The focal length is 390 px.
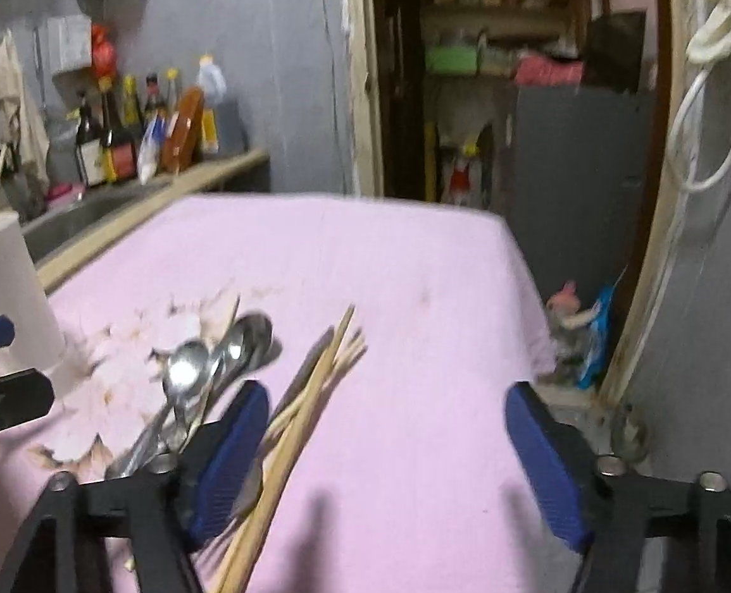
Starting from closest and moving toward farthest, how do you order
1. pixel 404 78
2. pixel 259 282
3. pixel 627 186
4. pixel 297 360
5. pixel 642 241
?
pixel 297 360
pixel 259 282
pixel 642 241
pixel 627 186
pixel 404 78

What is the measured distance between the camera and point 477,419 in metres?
0.19

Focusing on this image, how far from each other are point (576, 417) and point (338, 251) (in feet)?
3.36

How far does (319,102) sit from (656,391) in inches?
43.60

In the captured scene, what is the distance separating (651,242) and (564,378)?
0.57 m

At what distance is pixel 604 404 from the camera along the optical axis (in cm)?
100.5

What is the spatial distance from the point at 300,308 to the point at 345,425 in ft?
0.39

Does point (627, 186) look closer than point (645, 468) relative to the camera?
No

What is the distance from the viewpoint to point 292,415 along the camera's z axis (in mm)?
203

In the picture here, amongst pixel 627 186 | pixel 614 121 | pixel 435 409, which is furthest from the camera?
pixel 627 186

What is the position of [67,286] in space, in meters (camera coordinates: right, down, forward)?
(-0.354, -0.009, 0.362)

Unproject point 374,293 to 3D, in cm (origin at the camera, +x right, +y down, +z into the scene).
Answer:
(0.7, -0.2, 30.3)

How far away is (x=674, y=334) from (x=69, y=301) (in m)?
1.18

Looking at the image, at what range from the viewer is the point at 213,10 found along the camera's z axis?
26.59 inches

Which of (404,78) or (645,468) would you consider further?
(404,78)

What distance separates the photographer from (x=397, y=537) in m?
0.14

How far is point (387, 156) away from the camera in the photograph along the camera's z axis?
892mm

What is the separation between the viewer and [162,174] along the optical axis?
2.536ft

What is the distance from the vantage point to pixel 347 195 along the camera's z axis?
867mm

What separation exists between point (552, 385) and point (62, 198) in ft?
4.98

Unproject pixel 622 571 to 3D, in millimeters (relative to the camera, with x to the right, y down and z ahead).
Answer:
(40, 45, 40)

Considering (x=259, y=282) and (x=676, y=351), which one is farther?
(x=676, y=351)

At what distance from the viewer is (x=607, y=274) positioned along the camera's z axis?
44.66 inches
